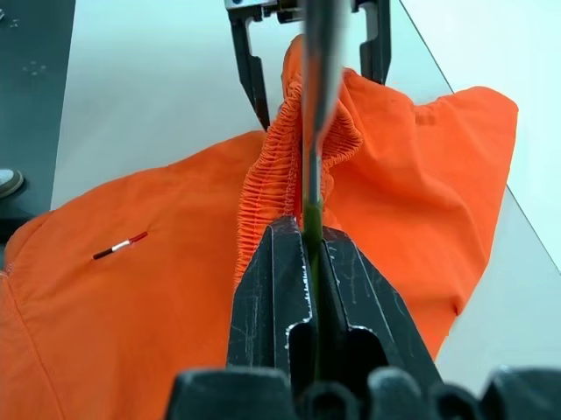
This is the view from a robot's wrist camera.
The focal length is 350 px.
- Camera-wise, the gathered waistband seen at x=294, y=149 or point x=68, y=299, which is closer?
- the gathered waistband seen at x=294, y=149
- For this image, determine the depth of point x=254, y=283. (in cm)
- 6.8 cm
- Which sits further from the lens, point x=71, y=316 or point x=240, y=311?
- point x=71, y=316
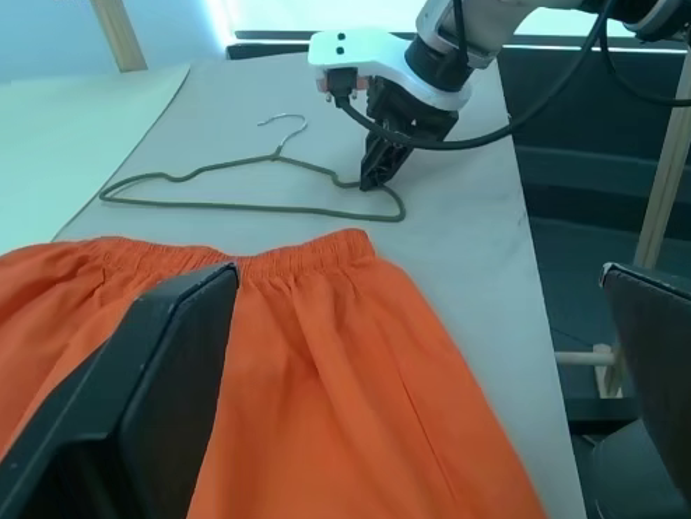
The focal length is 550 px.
- Camera-wise, point x=323, y=438 or point x=157, y=288, which is closer?
- point x=157, y=288
- For this image, determine the depth of point x=416, y=321. (in cm)
- 31.3 cm
- Which sits further from the lens, point x=553, y=390 or point x=385, y=119?
- point x=385, y=119
